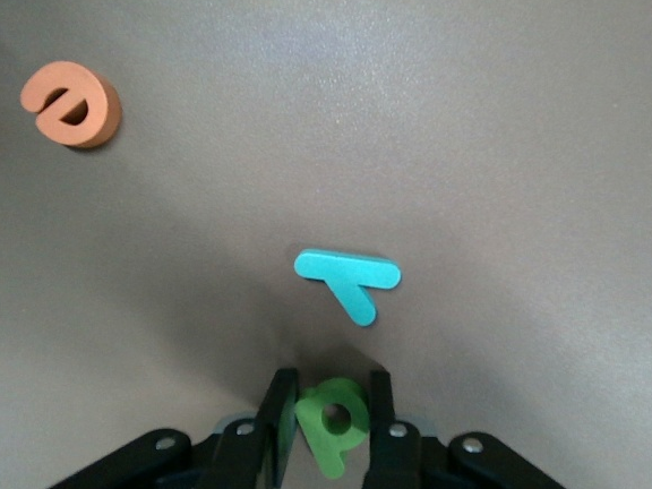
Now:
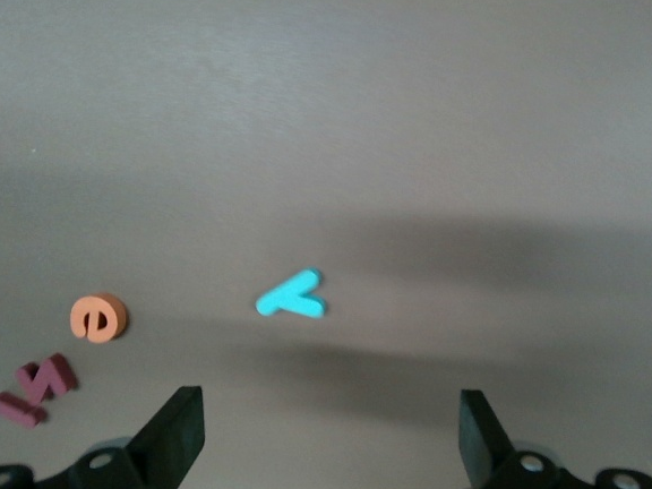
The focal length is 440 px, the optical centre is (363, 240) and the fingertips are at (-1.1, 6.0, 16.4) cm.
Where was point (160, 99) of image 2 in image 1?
out of view
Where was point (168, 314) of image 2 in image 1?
[172, 173]
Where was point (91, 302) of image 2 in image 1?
[82, 78]
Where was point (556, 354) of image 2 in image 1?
out of view
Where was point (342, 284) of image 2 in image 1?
[412, 309]
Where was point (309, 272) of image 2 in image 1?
[391, 267]
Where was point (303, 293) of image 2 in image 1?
[366, 286]
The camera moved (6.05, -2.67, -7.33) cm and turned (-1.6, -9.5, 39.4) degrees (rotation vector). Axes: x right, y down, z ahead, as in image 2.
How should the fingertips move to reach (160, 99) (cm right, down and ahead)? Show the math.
In image 1: out of view, so can't triangulate
Depth by eye ≈ 21.0 cm
Right of the camera = (x - centre x) * depth / focal length = (160 - 363) * 21.0 / 440 = -9.7 cm
Down from the camera = (y - centre y) * depth / focal length = (99 - 240) * 21.0 / 440 = -6.7 cm
From the fingertips = (right, down, depth) - fingertips = (-9.7, -6.7, 21.0) - (-1.1, 6.0, 16.4) = (-8.6, -12.7, 4.6) cm
Would the fingertips close on that exact spot? no
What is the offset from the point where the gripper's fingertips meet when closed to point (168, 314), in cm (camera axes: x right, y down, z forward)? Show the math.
In image 1: (172, 173)
Lens distortion: small
Corrected for the turn = (172, 173) rotated by (1.6, 9.5, -39.4) degrees = (245, 271)
Disparity in x = 245 - 168 = 77 px
Pixels from centre = 245 - 363 = -118 px
Depth = (focal length * move right - pixels from centre * move ahead) / disparity = (440 * 6.05 - (-118) * (-7.33)) / 77 = (2662 - 864.94) / 77 = 1797.06 / 77 = 23.3 cm
Right of the camera = (x - centre x) * depth / focal length = (168 - 363) * 23.3 / 440 = -10.3 cm
Down from the camera = (y - centre y) * depth / focal length = (314 - 240) * 23.3 / 440 = 3.9 cm
From the fingertips = (right, down, depth) - fingertips = (-10.3, 3.9, 23.3) - (-1.1, 6.0, 16.4) = (-9.2, -2.1, 6.9) cm
Would the fingertips close on that exact spot? no
